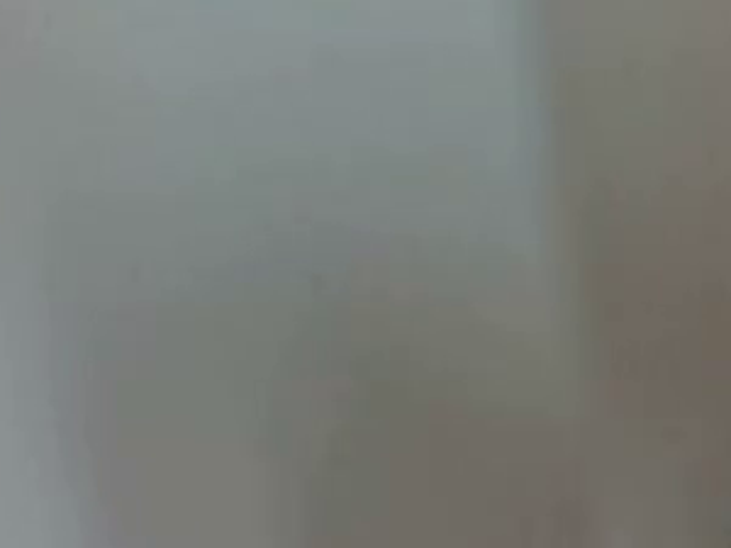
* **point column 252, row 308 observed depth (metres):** 0.121
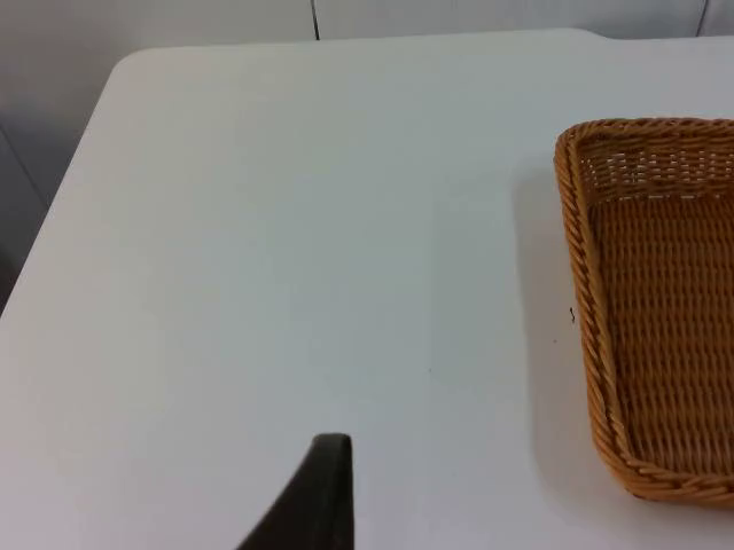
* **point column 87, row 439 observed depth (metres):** 0.449
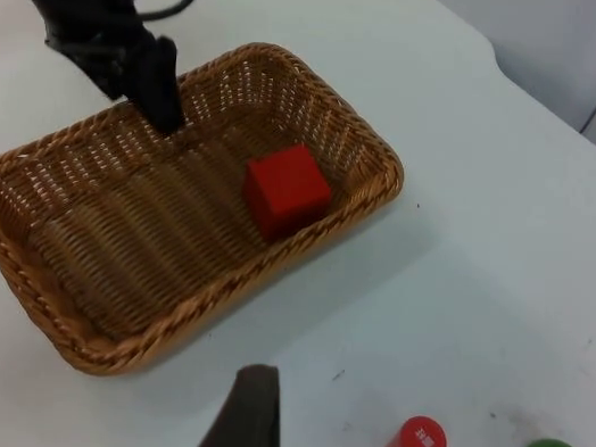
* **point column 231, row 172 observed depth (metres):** 0.583
